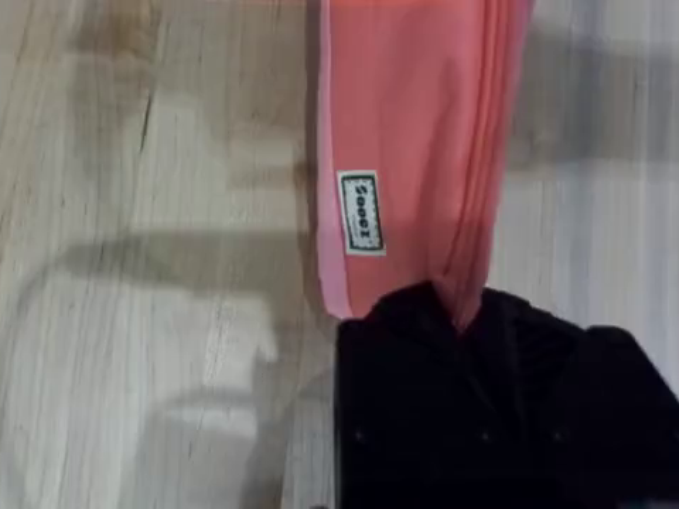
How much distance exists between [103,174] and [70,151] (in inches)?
0.79

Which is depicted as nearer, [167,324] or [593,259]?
[167,324]

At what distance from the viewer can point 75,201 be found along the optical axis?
255 millimetres

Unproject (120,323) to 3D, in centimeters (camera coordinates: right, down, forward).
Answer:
(-10.9, 3.4, 25.3)

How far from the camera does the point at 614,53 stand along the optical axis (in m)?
0.312

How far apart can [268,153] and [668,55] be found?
0.819ft

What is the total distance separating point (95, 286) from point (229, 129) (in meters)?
0.105

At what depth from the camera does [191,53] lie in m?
0.272

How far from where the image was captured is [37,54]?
26.0cm

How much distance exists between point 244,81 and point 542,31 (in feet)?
0.580

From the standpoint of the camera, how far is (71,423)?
245 mm

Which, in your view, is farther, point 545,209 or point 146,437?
point 545,209

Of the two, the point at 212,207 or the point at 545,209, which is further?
the point at 545,209

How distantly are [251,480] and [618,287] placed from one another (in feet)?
0.746

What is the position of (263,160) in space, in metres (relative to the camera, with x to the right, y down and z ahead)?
(-0.040, -0.050, 0.272)

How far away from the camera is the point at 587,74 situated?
12.12 inches

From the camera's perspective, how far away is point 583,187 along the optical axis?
0.300 metres

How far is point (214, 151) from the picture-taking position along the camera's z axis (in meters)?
0.269

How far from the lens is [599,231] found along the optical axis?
0.299m

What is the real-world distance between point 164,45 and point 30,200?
10.5cm

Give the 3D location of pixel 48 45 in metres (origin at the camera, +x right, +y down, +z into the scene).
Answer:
(-0.149, -0.107, 0.261)
